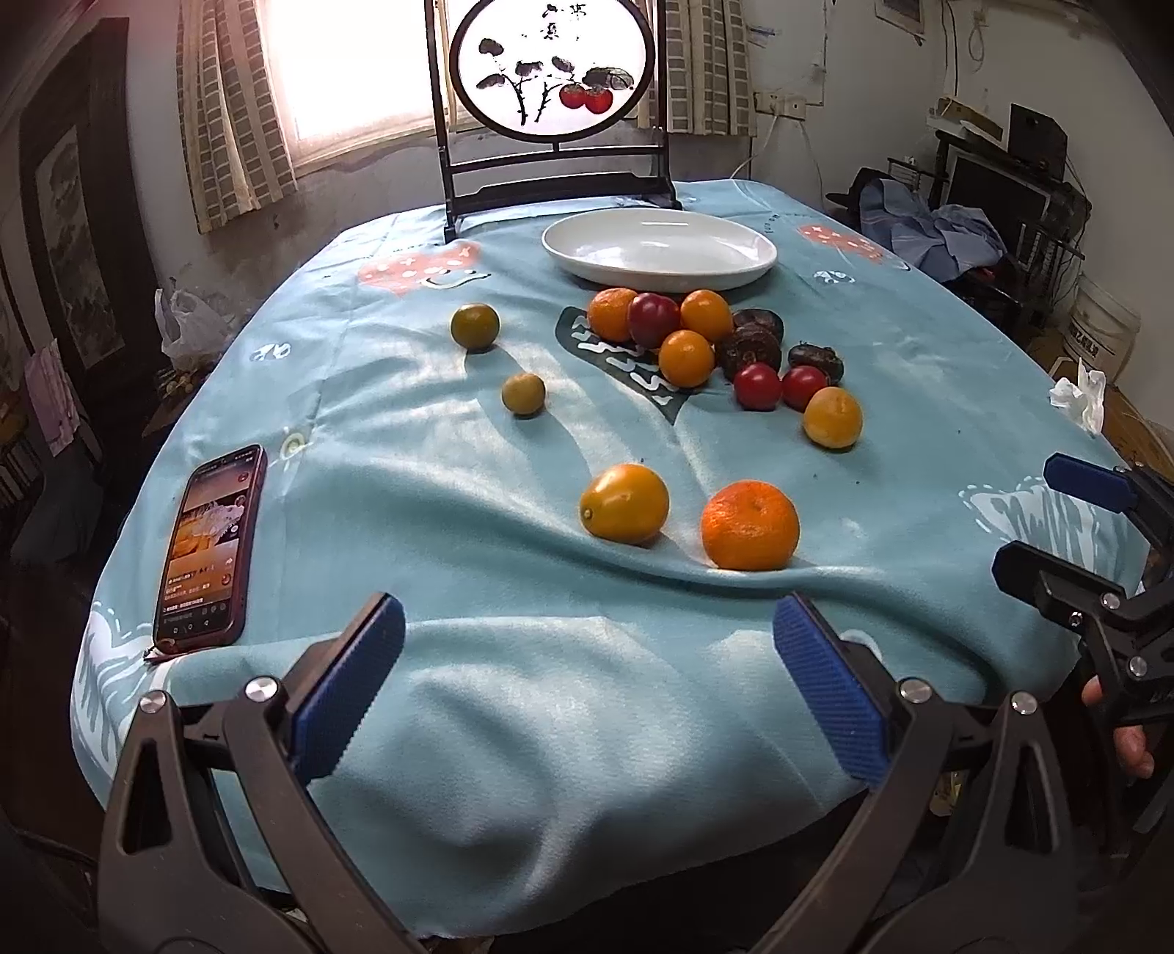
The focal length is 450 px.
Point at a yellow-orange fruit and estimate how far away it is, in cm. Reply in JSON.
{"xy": [624, 503], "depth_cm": 19.4}
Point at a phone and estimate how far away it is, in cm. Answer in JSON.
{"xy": [208, 543], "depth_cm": 20.8}
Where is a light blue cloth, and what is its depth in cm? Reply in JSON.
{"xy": [456, 470], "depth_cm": 25.2}
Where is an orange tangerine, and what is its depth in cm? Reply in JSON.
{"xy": [750, 524], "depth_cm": 17.8}
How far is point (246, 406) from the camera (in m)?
0.31
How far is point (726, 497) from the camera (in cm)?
18.9
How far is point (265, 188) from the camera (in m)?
0.82
